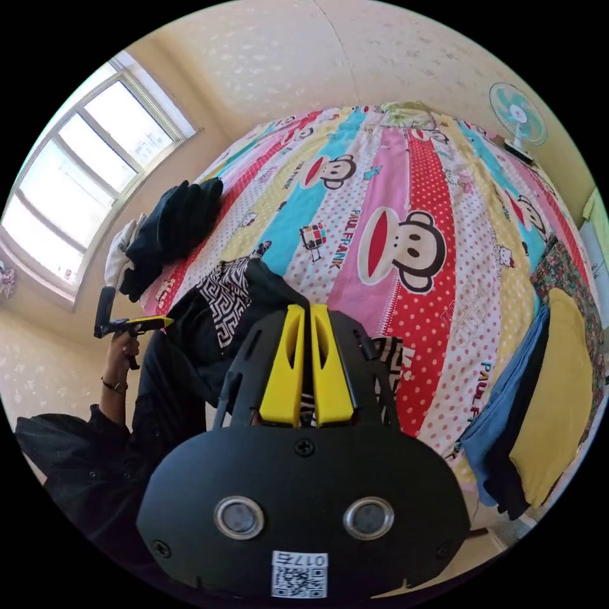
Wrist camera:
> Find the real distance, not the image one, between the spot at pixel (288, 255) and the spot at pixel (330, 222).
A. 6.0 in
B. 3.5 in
A
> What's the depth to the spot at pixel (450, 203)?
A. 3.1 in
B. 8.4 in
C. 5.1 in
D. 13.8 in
D
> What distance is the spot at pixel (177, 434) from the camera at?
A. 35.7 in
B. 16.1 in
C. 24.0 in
B
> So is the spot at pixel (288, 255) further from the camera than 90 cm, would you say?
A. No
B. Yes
A
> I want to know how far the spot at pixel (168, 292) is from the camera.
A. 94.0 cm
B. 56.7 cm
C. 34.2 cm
B
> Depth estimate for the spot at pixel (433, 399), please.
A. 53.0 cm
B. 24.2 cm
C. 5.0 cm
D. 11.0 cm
B
